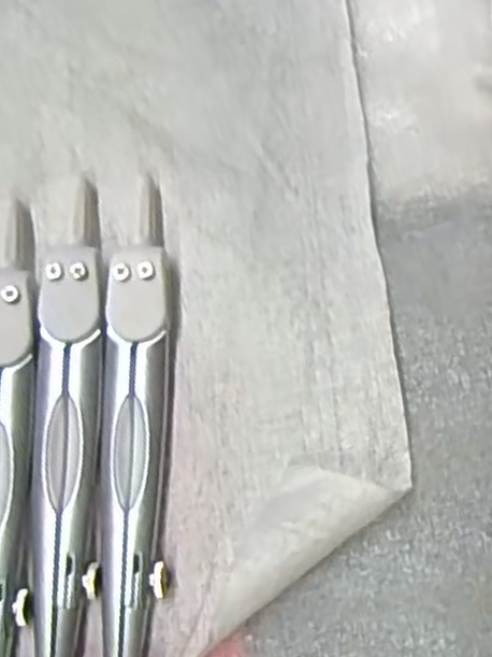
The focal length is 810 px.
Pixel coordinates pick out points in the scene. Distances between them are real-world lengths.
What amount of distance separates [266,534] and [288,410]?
3.0 centimetres

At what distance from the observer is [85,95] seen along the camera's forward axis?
222 millimetres

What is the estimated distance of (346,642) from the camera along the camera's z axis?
0.560 feet

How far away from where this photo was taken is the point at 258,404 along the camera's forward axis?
0.190m

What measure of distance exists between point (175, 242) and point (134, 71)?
5.0 centimetres

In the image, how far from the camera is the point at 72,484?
0.188 m

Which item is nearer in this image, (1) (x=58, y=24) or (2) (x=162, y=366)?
(2) (x=162, y=366)

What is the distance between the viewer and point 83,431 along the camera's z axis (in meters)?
0.191

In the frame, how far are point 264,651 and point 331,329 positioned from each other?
0.075m

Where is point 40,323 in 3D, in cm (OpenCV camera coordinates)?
(-4.9, -0.1, 19.7)

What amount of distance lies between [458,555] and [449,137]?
0.353 ft

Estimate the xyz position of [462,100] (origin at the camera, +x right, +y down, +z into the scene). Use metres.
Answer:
(0.057, -0.059, 0.218)

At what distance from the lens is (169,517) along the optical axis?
0.621 ft

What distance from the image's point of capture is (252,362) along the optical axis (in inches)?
7.61

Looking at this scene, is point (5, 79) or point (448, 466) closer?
point (448, 466)

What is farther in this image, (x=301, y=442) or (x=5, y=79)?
(x=5, y=79)

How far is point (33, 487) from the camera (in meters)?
0.187

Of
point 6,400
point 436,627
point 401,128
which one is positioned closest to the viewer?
point 436,627

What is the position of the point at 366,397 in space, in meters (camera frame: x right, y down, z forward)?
(0.027, 0.016, 0.182)

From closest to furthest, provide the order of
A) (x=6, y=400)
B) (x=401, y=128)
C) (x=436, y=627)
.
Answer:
(x=436, y=627)
(x=6, y=400)
(x=401, y=128)

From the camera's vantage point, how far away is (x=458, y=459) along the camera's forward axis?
0.174 m

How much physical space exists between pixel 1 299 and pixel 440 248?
104 mm

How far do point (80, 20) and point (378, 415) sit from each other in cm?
13.4
